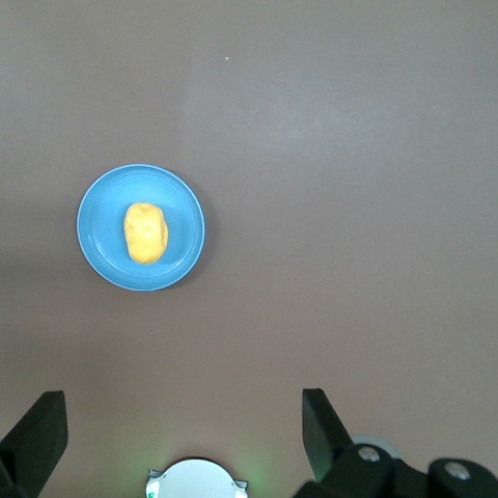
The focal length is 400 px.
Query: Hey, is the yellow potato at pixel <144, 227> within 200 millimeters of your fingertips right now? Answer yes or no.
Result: no
